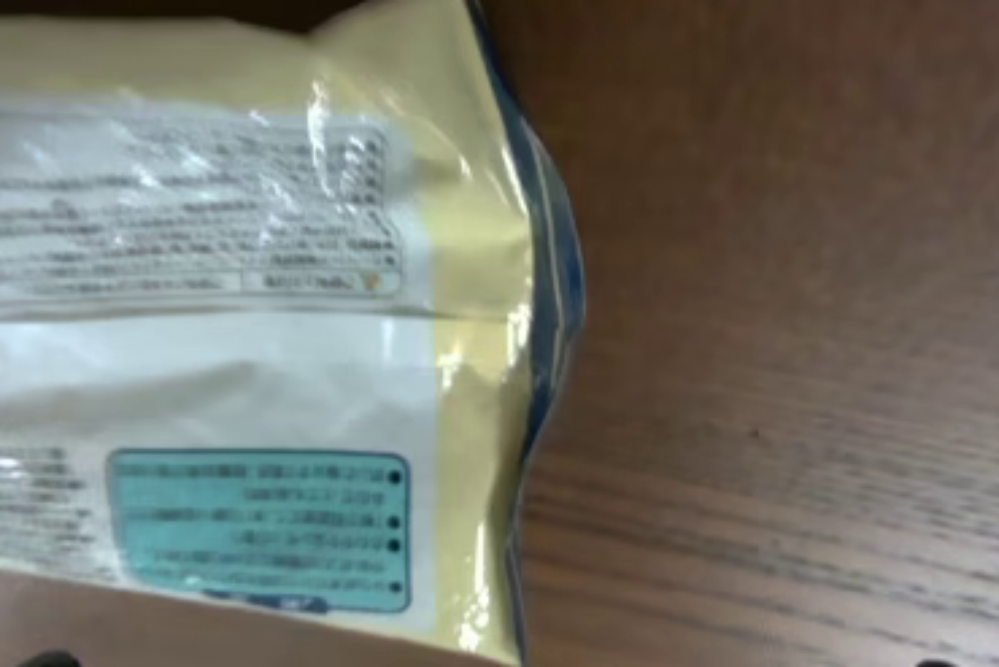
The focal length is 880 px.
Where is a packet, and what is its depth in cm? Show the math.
Pixel: (130, 276)
Opposite edges: (109, 22), (109, 584)
Apparent span = 584 - 22 = 562 px
Real span ≈ 11.1 cm
Distance = focal length × real span / apparent span = 880 × 11.1 / 562 = 17.4 cm
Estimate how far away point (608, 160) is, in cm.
16.5
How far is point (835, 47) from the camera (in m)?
0.150
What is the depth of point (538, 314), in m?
0.158
